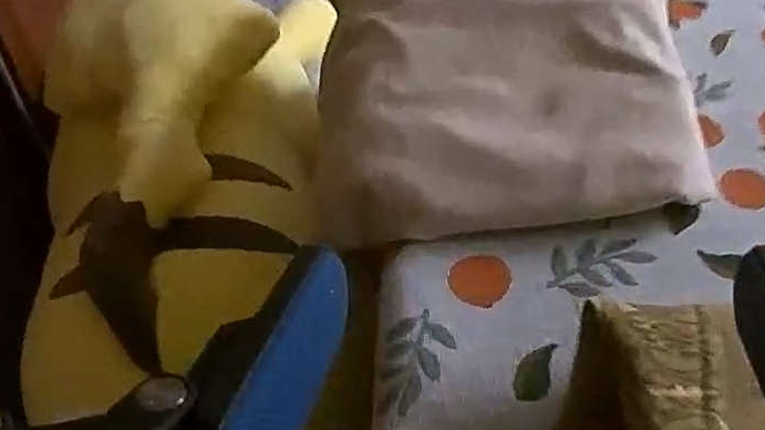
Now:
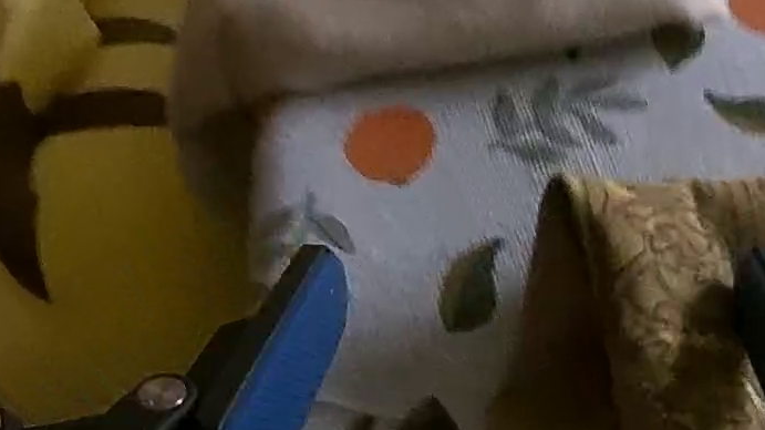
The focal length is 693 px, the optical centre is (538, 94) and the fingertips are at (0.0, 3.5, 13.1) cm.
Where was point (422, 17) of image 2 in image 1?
[502, 194]
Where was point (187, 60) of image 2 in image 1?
[329, 211]
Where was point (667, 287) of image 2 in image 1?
[656, 361]
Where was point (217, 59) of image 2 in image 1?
[355, 213]
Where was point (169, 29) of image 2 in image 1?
[273, 172]
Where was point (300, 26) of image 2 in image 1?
[417, 195]
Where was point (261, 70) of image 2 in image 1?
[390, 225]
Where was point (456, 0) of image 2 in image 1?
[526, 183]
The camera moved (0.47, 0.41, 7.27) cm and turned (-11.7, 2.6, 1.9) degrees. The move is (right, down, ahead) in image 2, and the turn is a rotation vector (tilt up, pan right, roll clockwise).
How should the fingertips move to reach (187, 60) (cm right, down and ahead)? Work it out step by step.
In image 1: (329, 211)
Lens distortion: too large to triangulate
Estimated depth ≈ 15.5 cm
Right of the camera ≈ -8.6 cm
Down from the camera ≈ -0.8 cm
Offset = (right, down, depth) - fingertips = (-8.6, -0.8, 15.5) - (0.0, 3.5, 13.1) = (-8.6, -4.3, 2.4) cm
Between the fingers? no
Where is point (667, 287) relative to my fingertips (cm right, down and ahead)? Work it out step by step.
In image 1: (656, 361)
Lens distortion: too large to triangulate
Estimated depth ≈ 10.5 cm
Right of the camera = (x - centre x) · depth / focal length = (667 - 538) · 10.5 / 693 = 2.0 cm
Down from the camera = (y - centre y) · depth / focal length = (287 - 94) · 10.5 / 693 = 2.9 cm
Offset = (right, down, depth) - fingertips = (2.0, 2.9, 10.5) - (0.0, 3.5, 13.1) = (2.0, -0.6, -2.6) cm
Between the fingers? maybe
